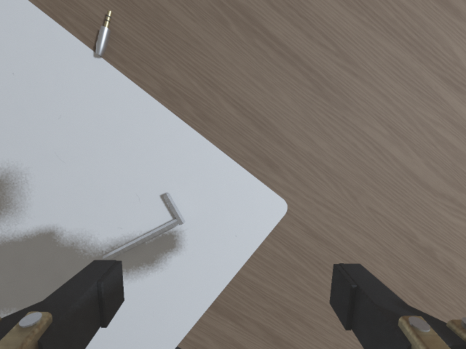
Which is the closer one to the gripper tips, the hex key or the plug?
The hex key is the nearer one.
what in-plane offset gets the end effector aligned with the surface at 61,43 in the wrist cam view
Move 0.139 metres left and 0.139 metres up.
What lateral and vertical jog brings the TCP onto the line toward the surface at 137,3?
The offset is 0.076 metres left and 0.171 metres up.
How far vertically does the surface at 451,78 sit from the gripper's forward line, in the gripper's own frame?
Roughly 0.115 metres up.
